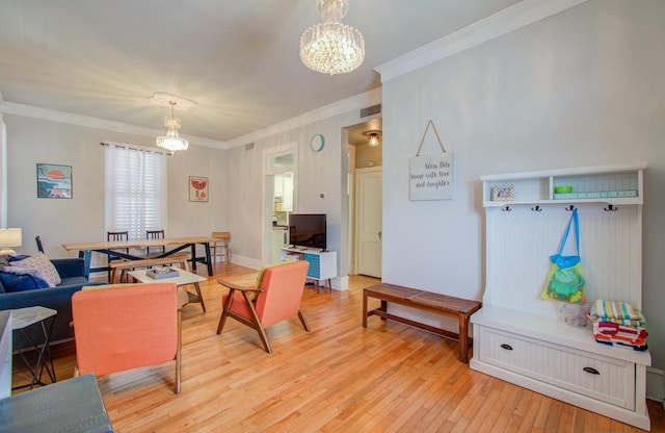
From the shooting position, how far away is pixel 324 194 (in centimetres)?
506

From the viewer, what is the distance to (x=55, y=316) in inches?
97.6

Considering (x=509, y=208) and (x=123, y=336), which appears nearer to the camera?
(x=123, y=336)

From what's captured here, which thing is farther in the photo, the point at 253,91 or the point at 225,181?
the point at 225,181

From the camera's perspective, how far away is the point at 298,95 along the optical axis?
175 inches

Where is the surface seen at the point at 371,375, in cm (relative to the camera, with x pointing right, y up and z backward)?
(31, -127, -237)

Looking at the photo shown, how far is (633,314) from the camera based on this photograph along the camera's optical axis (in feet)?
6.26

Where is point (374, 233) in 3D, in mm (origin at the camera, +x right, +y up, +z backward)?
(838, -341, -5859)

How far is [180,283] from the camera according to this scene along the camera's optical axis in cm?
324

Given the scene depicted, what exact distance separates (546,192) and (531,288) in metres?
0.83

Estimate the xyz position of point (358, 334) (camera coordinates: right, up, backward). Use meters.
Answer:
(0.28, -1.25, -3.13)

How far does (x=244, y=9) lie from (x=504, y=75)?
2.38m

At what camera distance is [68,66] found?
355 cm

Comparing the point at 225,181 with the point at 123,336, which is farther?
the point at 225,181

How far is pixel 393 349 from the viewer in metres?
2.80

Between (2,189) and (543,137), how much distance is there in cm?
725

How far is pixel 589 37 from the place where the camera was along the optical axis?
7.44 ft

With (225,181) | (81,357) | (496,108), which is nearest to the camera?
(81,357)

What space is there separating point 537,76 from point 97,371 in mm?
4003

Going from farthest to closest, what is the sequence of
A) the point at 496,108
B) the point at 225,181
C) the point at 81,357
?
the point at 225,181, the point at 496,108, the point at 81,357

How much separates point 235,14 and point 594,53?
2.94 meters

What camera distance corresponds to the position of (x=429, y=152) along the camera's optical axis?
318 cm

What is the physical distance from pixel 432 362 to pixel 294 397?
1238mm
